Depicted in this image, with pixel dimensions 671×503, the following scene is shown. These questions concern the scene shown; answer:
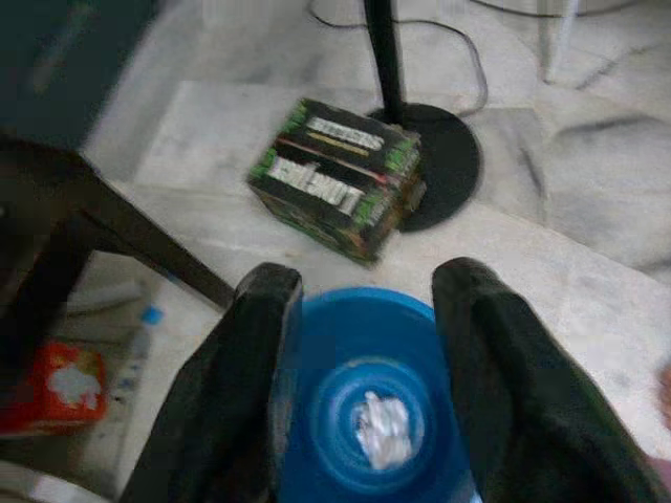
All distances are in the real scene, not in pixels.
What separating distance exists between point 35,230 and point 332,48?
74.3 centimetres

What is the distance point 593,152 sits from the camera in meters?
0.734

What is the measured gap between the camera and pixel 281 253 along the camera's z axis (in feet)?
2.484

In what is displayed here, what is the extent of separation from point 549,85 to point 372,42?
43.3 cm

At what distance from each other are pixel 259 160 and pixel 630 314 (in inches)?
24.39

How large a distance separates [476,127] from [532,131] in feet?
0.323

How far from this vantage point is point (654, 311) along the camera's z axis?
0.625 m

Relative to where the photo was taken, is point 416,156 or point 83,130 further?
point 83,130

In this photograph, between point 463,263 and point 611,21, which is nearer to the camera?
point 463,263

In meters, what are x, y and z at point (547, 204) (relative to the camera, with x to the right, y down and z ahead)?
(0.361, -0.074, 0.711)

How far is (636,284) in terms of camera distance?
2.108ft

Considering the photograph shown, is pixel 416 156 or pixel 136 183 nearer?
pixel 416 156

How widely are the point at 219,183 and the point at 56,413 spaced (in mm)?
461

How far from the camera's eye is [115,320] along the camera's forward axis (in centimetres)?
75.1

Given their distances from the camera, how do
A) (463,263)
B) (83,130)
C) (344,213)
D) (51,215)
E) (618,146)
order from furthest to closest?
(83,130) > (618,146) > (344,213) > (51,215) > (463,263)

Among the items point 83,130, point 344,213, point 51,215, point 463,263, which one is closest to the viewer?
point 463,263

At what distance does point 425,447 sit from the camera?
60.1 cm

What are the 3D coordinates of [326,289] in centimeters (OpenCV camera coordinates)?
(-1.5, 7.0, 72.0)

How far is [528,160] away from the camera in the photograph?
746 millimetres

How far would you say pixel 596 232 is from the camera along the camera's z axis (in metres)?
0.683

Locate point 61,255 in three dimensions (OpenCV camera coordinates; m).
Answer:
(-0.232, 0.005, 0.355)

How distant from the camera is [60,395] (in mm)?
603

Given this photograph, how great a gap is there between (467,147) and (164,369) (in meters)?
0.656
